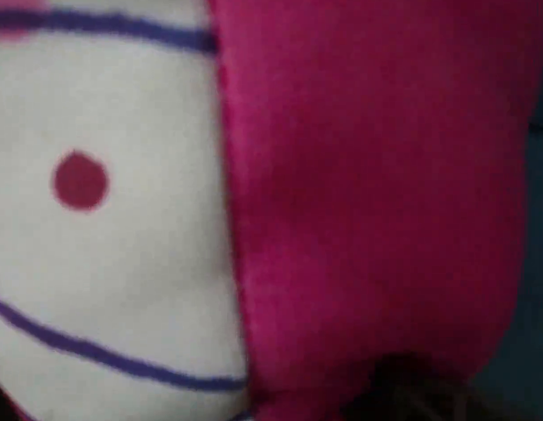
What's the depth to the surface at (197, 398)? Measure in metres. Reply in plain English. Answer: The surface at (197, 398) is at a depth of 0.059 metres.
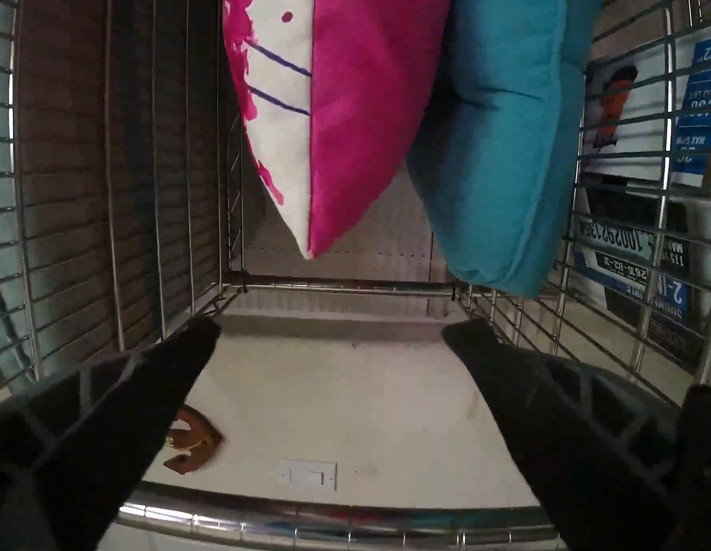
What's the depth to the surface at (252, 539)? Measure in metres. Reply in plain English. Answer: The surface at (252, 539) is at a depth of 0.183 metres.
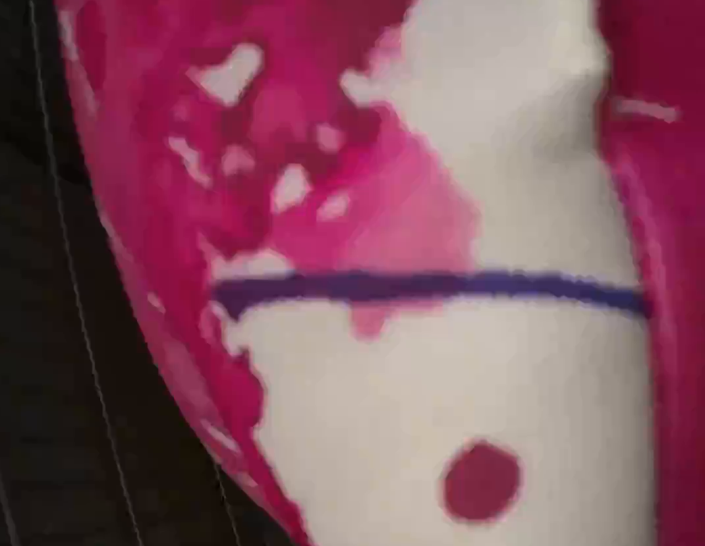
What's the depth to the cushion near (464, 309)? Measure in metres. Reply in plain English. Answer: The cushion near (464, 309) is at a depth of 0.049 metres.
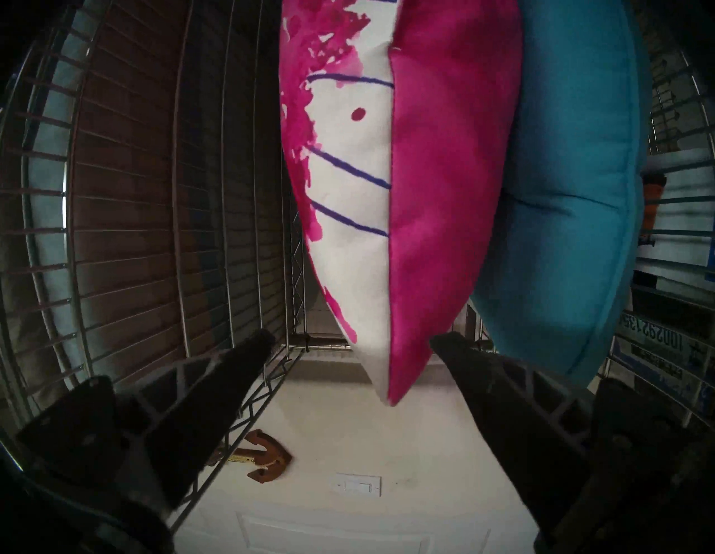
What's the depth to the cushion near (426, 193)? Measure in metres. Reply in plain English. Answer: The cushion near (426, 193) is at a depth of 0.109 metres.
